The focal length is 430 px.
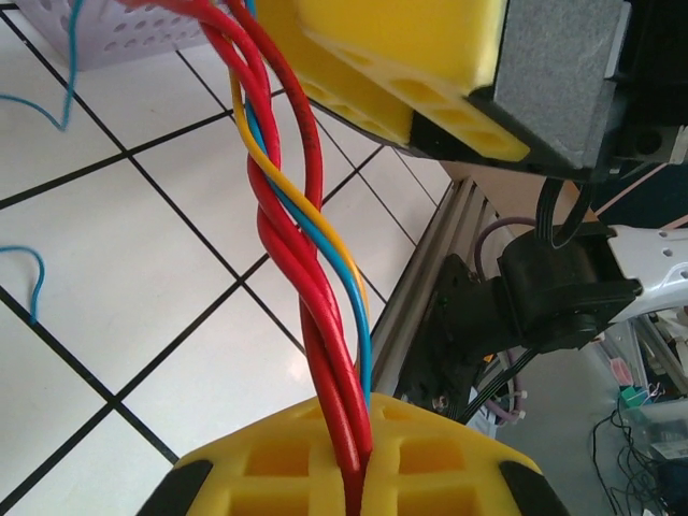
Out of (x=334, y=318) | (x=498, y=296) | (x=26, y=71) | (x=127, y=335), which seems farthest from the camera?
(x=498, y=296)

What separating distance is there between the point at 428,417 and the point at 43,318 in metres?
0.180

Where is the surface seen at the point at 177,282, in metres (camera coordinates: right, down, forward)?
(-0.091, 0.012, 0.236)

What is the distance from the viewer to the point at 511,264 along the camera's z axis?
1.084 ft

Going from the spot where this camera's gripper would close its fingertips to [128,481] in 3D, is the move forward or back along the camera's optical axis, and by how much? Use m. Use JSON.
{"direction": "forward", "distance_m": 0.087}

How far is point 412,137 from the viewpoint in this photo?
13.4 centimetres

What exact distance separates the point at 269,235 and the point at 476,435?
0.048m

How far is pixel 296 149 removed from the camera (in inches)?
14.36

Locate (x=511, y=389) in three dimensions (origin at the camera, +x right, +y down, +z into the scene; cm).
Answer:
(17.3, 13.2, 43.2)

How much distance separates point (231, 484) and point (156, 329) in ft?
0.577

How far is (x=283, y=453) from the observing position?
73mm

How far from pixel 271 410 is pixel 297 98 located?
0.670 ft

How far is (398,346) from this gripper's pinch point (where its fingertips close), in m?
0.254

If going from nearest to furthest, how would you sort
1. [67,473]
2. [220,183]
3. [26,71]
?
1. [67,473]
2. [26,71]
3. [220,183]

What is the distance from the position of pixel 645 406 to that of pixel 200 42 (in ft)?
2.499

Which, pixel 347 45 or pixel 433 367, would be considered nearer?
pixel 347 45

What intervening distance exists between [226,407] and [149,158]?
0.155 m

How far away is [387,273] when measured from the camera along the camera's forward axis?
0.380m

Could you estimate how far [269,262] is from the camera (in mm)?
289

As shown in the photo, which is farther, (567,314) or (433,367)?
(433,367)

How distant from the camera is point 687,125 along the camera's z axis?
10.2 centimetres

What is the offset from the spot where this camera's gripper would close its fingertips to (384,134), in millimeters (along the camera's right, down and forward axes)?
(12, -74, 42)

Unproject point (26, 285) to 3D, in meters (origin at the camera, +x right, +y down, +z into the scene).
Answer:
(-0.139, 0.011, 0.185)

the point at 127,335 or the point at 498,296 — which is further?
the point at 498,296

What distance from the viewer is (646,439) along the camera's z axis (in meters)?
0.641

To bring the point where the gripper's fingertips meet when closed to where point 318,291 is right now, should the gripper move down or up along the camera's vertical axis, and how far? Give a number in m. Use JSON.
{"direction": "up", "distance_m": 0.029}

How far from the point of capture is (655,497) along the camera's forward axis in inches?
22.63
